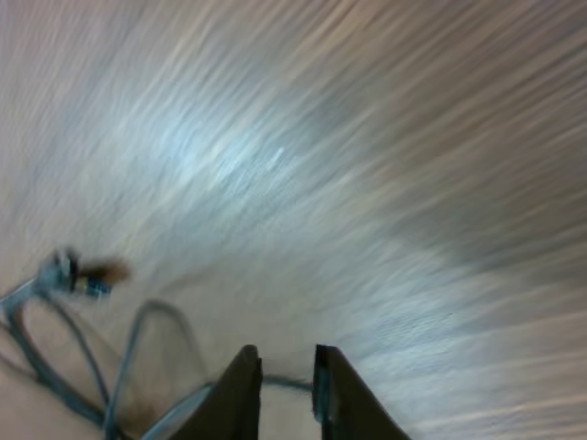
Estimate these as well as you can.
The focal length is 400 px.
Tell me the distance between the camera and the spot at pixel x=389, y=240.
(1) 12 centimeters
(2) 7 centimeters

1

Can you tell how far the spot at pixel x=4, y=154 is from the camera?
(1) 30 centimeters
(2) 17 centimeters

2

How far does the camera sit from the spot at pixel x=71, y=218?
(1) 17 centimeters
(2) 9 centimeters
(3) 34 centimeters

1

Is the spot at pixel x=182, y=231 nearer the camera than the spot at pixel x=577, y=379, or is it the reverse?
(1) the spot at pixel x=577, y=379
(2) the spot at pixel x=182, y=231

1

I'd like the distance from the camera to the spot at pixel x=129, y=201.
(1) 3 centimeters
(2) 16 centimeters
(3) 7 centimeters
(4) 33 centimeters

2

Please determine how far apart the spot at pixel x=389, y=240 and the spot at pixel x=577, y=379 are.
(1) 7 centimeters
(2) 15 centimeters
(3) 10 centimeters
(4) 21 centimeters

1

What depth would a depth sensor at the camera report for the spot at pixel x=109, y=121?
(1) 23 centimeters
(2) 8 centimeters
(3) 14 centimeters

3

